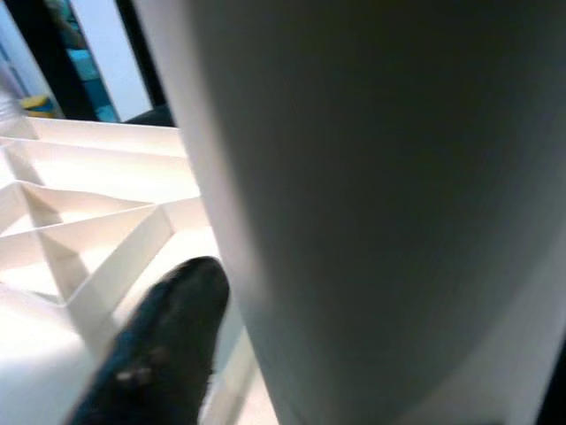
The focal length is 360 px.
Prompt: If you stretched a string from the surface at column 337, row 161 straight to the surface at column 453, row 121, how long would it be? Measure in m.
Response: The distance is about 0.017 meters.

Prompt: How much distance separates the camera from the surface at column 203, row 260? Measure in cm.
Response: Close to 8.9 centimeters.

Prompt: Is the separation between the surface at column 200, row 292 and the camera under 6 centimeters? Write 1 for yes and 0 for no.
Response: 0

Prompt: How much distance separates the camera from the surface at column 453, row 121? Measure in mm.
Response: Approximately 49 millimeters.

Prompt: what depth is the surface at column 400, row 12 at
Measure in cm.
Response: It's 4.5 centimeters away.

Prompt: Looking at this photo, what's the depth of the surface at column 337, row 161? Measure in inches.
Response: It's about 2.0 inches away.

